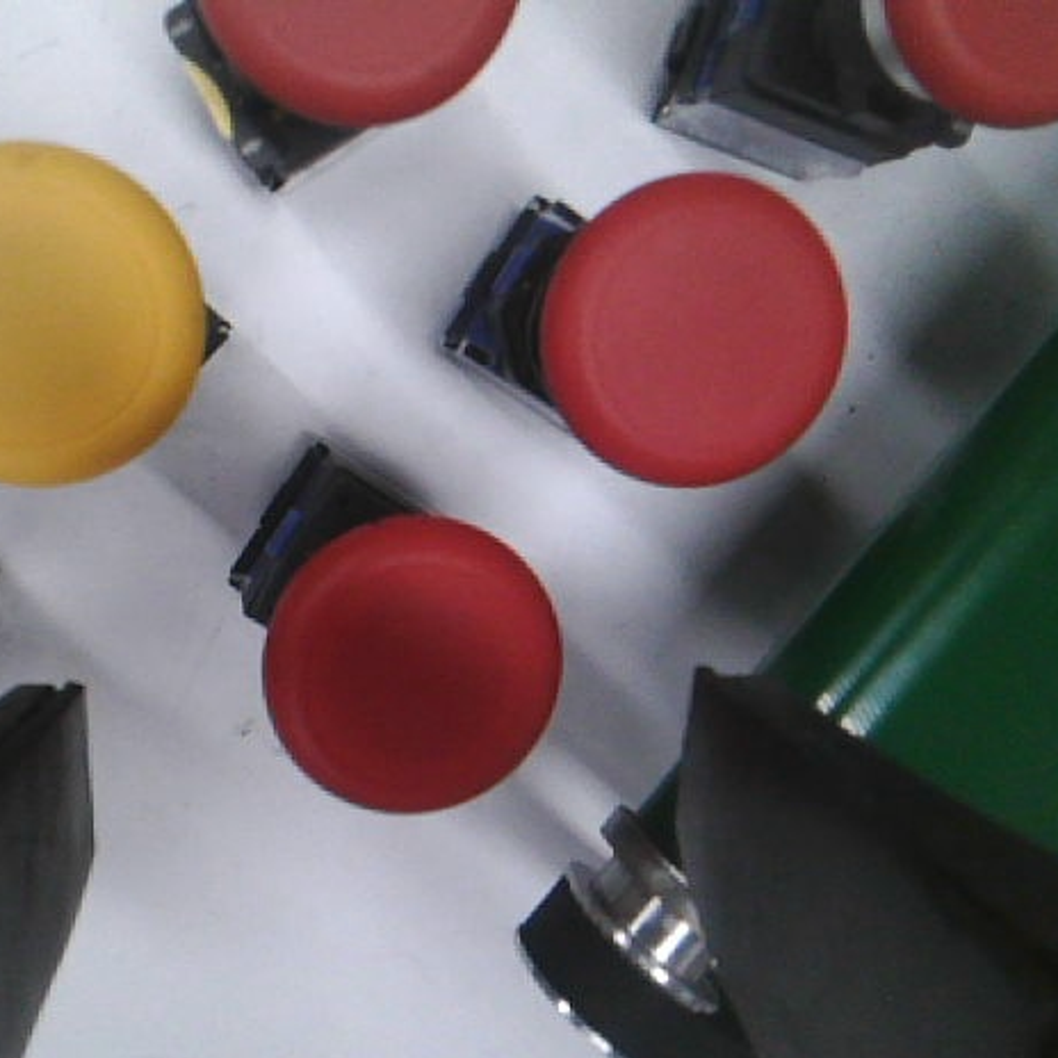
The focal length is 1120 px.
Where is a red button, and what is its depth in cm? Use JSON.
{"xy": [413, 655], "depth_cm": 13.9}
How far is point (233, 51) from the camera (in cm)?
12.8
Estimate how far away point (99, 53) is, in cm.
19.3
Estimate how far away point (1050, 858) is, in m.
0.078
